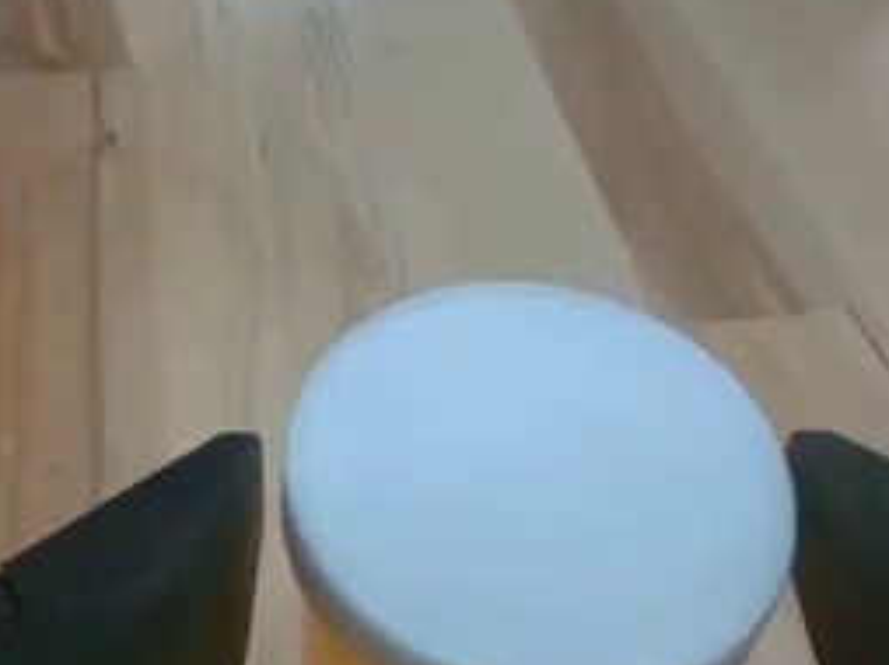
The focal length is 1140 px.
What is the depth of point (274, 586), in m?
0.164
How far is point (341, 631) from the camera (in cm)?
9.2
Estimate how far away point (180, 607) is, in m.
0.080
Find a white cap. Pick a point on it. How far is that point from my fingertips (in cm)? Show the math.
Where the fingertips would meet: pixel (527, 474), depth ≈ 10.9 cm
White cap: pixel (540, 495), depth ≈ 9.8 cm
Ahead = object depth - fingertip depth = 9.8 - 10.9 = -1.1 cm
Right of the fingertips ≈ 0.0 cm
Down from the fingertips ≈ 0.0 cm
Total distance = sqrt(ahead^2 + right^2 + down^2) = sqrt((-1.1)^2 + 0.0^2 + 0.0^2) = 1.1 cm
